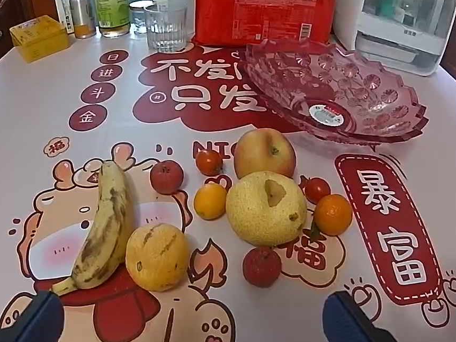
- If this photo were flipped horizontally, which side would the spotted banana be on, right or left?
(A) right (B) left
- A
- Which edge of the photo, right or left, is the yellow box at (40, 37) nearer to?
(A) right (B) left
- B
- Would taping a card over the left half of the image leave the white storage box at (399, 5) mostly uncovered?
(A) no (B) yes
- B
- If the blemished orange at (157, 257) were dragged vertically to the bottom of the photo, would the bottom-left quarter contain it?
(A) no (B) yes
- B
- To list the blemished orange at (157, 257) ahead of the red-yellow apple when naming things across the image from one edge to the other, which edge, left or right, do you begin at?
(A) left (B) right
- A
